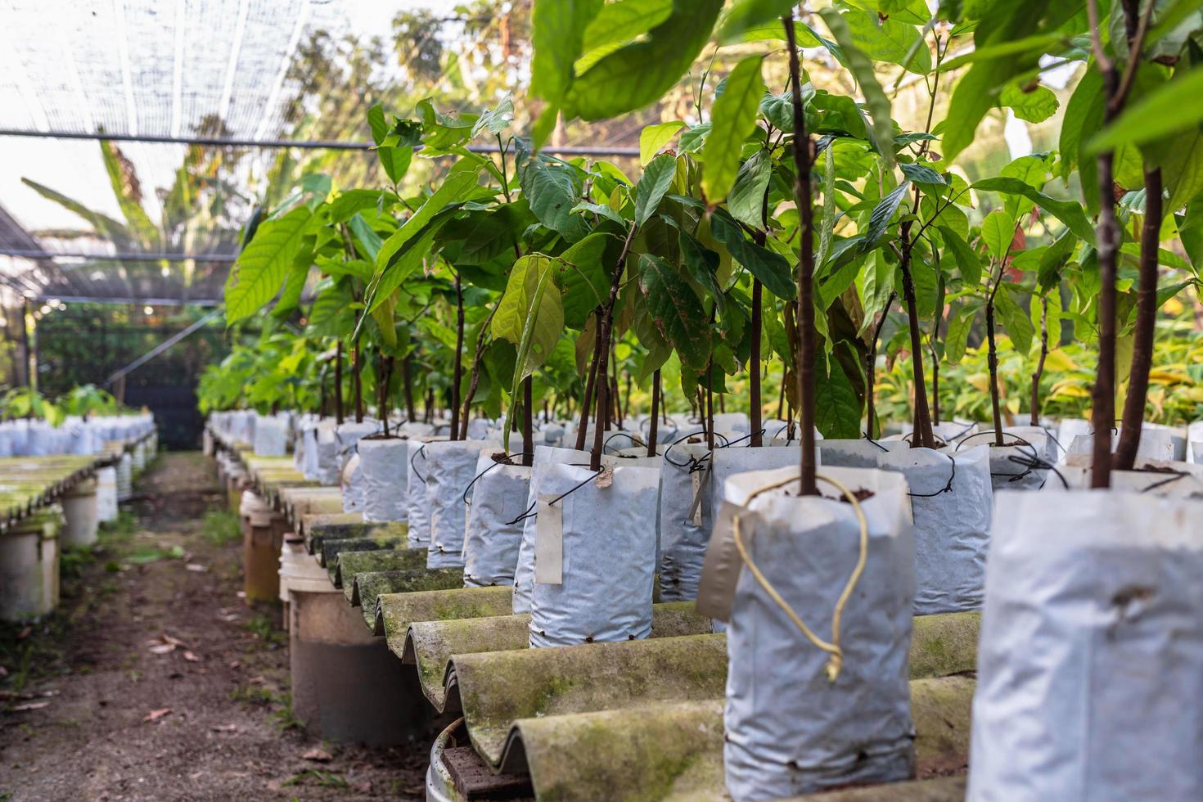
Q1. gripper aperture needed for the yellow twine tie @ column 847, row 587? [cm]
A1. 7.6 centimetres

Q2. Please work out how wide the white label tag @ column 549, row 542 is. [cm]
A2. 3.0 centimetres

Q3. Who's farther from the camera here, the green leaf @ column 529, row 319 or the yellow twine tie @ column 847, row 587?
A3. the green leaf

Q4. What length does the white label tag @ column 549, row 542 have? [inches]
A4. 3.6 inches

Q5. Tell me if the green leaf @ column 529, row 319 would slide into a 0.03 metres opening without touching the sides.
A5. no

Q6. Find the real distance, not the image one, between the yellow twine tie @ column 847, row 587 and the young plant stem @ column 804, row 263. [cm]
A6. 25.7 centimetres

